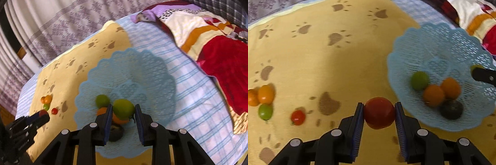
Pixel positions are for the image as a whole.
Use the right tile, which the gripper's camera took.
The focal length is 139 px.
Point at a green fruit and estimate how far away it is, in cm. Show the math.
Location: (419, 80)
Opposite edges: (411, 88), (426, 73)
Apparent size = sqrt((426 - 411)^2 + (88 - 73)^2) = 21 px
Real size ≈ 3.6 cm
Depth = focal length * real size / apparent size = 139 * 3.6 / 21 = 23.8 cm
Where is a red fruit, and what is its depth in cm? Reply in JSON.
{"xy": [378, 112], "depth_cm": 11.0}
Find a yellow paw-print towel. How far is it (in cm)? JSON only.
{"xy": [313, 57], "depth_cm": 27.6}
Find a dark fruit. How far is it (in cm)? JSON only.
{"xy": [450, 109], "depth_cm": 19.1}
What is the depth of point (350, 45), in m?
0.30
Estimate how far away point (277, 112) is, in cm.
19.5
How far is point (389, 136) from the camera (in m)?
0.19
